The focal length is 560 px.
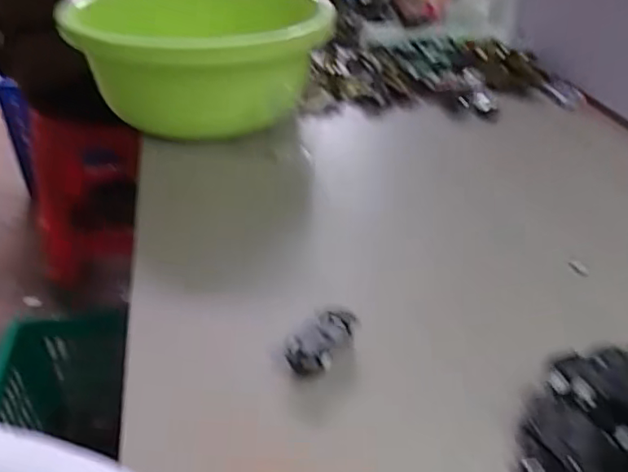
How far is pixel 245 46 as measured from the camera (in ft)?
1.783

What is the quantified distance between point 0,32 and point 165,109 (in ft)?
2.482

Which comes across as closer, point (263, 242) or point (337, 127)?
point (337, 127)

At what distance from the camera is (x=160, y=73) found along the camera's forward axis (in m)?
0.570

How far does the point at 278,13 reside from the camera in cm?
80.2

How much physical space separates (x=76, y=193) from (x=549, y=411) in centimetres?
157.4

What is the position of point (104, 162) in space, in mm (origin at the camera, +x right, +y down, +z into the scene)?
(-610, -213, 1608)

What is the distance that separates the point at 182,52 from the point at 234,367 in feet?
0.986

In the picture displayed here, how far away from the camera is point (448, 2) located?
0.919 meters

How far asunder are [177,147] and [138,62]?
124mm

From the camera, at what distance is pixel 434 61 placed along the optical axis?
0.800 metres

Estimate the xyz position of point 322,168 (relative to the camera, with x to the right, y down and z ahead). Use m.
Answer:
(0.010, -0.083, 0.696)

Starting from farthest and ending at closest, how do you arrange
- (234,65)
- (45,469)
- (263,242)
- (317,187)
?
(263,242), (317,187), (234,65), (45,469)

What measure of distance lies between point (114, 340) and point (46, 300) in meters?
0.661

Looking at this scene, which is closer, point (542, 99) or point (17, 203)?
point (542, 99)

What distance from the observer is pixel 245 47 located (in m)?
0.544

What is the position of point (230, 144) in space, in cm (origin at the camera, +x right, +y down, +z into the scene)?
(-9.9, -10.6, 65.3)

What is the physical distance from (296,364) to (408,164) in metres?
0.412

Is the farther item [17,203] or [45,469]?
[17,203]

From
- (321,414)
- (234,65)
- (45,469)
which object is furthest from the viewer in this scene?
(234,65)

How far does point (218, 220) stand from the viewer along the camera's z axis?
763mm

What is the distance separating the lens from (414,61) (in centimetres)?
79.2

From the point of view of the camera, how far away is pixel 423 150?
724 millimetres
